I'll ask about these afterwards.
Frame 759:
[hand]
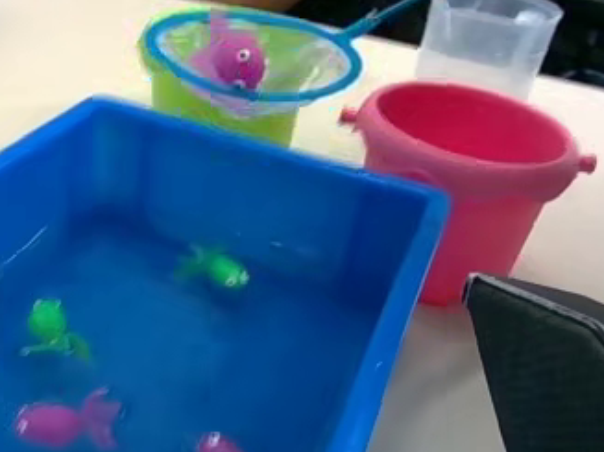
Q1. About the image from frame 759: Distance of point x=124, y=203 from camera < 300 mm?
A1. No.

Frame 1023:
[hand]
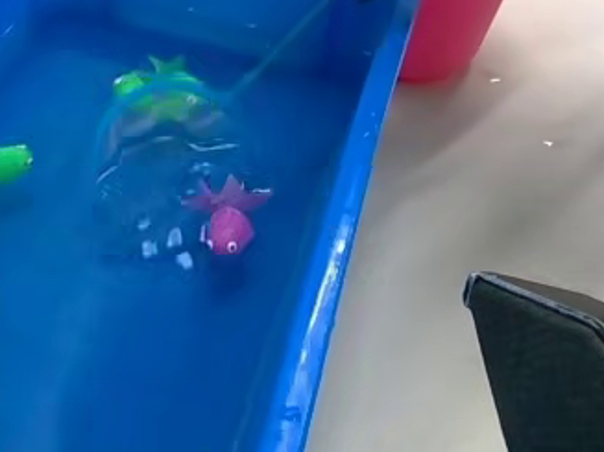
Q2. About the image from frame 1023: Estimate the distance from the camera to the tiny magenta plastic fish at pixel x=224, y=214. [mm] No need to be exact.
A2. 277

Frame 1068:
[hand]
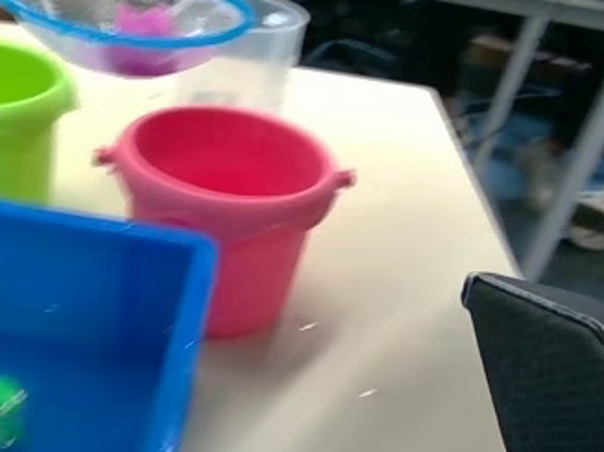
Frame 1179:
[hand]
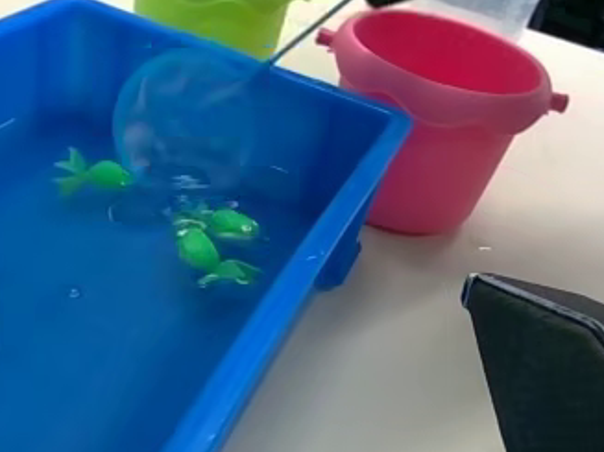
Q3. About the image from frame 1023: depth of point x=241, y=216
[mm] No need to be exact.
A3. 279

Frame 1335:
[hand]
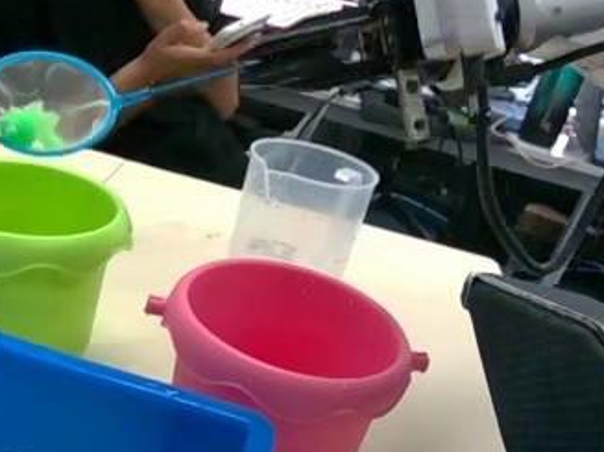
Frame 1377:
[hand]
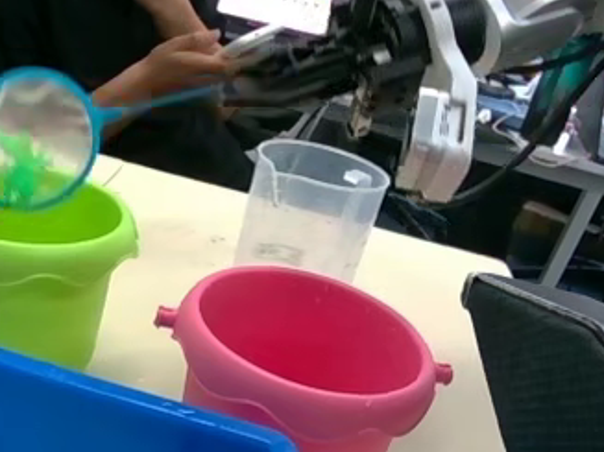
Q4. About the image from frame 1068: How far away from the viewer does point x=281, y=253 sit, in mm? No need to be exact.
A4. 332

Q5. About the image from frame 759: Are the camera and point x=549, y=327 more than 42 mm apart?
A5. Yes.

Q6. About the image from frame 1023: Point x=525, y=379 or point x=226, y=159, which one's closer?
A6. point x=525, y=379

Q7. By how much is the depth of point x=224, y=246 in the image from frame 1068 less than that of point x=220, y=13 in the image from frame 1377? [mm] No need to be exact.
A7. 1168

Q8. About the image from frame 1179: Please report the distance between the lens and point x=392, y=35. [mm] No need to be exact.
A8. 363

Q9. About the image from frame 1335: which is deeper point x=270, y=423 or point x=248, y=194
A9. point x=248, y=194

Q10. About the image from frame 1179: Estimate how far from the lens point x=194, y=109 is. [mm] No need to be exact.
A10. 337

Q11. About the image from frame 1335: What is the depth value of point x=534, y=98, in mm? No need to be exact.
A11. 1242

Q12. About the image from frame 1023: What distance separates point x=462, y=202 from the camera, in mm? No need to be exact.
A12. 342

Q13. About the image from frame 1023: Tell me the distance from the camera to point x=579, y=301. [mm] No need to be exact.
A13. 86

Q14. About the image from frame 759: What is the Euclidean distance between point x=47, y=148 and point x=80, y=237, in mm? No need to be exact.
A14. 58

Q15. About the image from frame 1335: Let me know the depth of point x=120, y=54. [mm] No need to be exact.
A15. 937

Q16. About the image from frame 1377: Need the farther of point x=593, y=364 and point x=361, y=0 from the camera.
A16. point x=361, y=0

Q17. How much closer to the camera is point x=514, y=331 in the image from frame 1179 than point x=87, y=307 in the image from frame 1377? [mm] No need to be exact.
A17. 238

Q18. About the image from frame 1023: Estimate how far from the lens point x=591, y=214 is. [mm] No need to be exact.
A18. 355

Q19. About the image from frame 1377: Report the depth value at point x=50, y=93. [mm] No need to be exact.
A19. 336

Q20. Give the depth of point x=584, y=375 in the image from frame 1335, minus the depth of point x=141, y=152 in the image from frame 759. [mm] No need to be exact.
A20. -274

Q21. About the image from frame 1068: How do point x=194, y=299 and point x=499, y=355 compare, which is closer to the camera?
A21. point x=499, y=355

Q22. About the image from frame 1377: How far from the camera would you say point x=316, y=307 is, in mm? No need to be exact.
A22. 335

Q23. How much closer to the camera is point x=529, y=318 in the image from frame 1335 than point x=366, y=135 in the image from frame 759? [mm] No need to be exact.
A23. 260

